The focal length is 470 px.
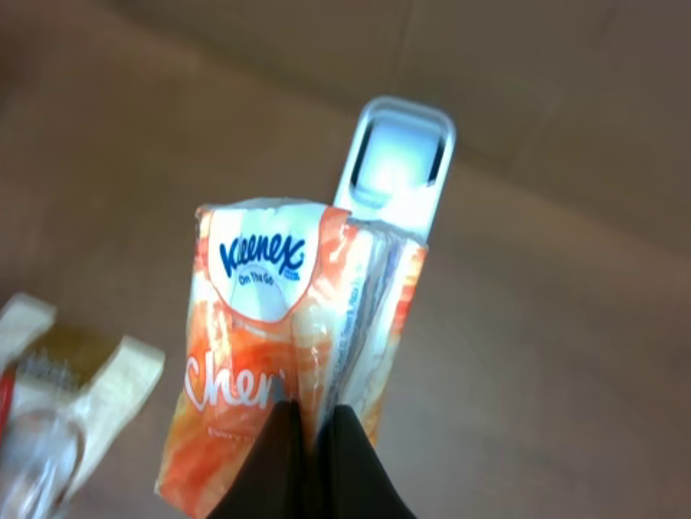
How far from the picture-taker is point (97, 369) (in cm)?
38.3

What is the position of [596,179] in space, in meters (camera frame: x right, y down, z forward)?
(0.247, -0.079, 0.472)

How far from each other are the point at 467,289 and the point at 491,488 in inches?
6.80

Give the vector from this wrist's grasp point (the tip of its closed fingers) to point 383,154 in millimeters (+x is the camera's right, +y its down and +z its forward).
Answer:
(39, -127, 323)

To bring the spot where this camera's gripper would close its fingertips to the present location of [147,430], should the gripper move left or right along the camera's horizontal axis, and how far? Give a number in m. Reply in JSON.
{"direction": "left", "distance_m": 0.161}

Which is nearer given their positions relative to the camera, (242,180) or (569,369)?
(569,369)

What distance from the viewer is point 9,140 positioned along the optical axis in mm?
482

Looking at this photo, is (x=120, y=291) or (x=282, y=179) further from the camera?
(x=282, y=179)

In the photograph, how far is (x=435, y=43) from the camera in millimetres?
430

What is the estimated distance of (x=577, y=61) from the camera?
386 mm

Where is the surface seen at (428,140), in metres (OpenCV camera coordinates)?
(0.073, -0.105, 0.418)

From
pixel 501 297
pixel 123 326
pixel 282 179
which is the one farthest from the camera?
pixel 282 179

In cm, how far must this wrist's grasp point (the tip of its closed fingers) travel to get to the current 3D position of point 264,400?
1.3

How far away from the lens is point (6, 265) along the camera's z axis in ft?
1.399

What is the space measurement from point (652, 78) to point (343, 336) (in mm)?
398

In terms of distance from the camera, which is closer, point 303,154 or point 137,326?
point 137,326

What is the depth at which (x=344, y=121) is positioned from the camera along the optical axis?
0.525m

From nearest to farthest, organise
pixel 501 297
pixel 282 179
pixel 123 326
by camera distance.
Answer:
1. pixel 123 326
2. pixel 501 297
3. pixel 282 179

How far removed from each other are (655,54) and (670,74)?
0.021 metres

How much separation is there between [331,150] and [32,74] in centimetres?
36.5

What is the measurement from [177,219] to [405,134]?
0.236 metres

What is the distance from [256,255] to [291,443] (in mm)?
40

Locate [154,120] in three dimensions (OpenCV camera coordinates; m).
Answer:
(-0.213, -0.155, 0.507)

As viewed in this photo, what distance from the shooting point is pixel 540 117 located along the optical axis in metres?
0.443

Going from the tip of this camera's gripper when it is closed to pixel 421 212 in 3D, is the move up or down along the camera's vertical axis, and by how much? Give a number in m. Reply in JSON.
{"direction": "up", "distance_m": 0.075}

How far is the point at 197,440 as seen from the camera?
104mm

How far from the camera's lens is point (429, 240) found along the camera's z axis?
0.473 meters
